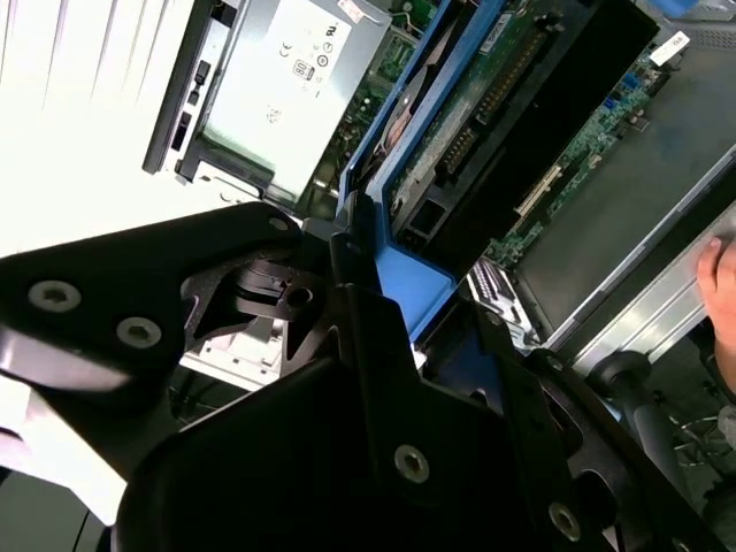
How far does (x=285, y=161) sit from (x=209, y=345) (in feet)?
1.191

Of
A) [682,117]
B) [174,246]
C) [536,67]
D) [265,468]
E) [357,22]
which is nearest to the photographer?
[265,468]

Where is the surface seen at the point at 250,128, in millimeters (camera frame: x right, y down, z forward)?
(-76, -95, 297)

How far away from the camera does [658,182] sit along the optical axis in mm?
352

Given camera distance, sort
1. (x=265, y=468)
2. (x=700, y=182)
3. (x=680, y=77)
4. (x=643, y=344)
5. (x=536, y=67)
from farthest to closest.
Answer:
(x=643, y=344) > (x=680, y=77) > (x=700, y=182) > (x=536, y=67) > (x=265, y=468)

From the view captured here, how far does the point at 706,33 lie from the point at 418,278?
38.2cm

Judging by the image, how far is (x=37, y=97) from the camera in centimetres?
43.8

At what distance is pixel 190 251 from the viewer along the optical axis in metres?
0.088

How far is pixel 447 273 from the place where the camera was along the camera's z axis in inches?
5.34

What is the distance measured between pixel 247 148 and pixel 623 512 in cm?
28.2

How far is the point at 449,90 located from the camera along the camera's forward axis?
5.70 inches

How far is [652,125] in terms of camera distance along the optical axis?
405 millimetres

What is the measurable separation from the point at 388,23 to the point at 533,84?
0.184m

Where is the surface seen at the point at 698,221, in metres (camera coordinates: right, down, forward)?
(0.233, -0.037, 0.316)

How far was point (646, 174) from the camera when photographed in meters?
0.373

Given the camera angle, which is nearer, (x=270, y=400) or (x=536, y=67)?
(x=270, y=400)

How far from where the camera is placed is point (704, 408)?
5.617 feet

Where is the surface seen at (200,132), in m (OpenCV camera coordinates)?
(-0.108, -0.091, 0.294)

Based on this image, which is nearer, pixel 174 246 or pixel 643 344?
pixel 174 246

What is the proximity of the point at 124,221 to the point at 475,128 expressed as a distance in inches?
19.16

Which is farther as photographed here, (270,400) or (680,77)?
(680,77)

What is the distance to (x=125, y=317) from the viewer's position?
0.070 m

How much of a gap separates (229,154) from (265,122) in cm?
3.3
